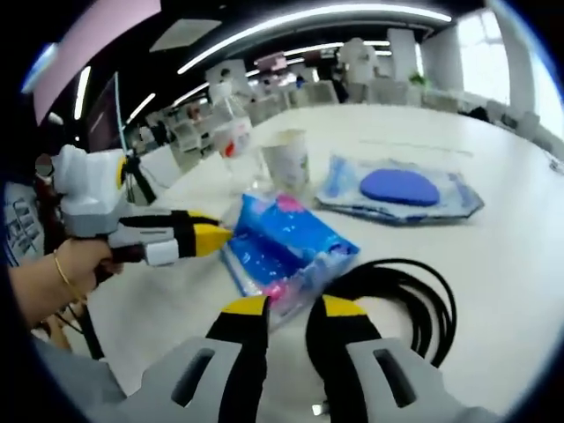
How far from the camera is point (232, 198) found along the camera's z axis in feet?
0.968

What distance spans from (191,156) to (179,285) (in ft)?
10.415

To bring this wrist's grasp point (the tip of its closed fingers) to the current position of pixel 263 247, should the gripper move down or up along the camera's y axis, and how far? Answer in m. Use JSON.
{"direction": "up", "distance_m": 0.023}

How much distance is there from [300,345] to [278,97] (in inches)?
131.53

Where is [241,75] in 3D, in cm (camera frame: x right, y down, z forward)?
(-146.8, -413.5, 426.7)

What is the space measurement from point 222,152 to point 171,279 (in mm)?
194

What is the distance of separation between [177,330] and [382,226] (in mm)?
239

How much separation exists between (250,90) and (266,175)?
353.0 centimetres

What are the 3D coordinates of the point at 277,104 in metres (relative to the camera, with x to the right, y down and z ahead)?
(-0.225, -1.859, 2.756)

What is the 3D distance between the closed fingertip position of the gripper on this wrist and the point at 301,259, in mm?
30

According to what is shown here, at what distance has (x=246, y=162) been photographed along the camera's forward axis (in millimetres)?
269

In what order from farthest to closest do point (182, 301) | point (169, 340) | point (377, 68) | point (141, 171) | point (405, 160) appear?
point (377, 68), point (141, 171), point (405, 160), point (182, 301), point (169, 340)

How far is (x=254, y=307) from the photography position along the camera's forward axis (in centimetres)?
9.1

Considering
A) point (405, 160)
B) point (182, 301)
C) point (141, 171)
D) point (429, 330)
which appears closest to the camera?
point (429, 330)

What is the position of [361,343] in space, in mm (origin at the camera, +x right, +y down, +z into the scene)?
(30, 54, 60)

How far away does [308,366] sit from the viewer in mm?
99

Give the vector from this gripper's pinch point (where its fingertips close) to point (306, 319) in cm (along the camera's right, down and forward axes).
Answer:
(0.1, 2.6, 0.1)

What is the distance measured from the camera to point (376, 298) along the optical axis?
0.127 m

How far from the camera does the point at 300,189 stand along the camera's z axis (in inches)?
9.98

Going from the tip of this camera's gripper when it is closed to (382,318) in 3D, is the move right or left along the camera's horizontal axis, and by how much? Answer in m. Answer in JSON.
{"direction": "right", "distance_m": 0.058}

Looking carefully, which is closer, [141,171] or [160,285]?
[160,285]

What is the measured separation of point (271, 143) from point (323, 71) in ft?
7.745

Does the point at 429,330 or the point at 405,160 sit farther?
the point at 405,160

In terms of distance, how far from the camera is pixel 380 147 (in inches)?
13.34

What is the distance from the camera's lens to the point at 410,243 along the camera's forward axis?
157 millimetres

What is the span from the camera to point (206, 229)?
0.173 meters

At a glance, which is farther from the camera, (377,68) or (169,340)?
(377,68)
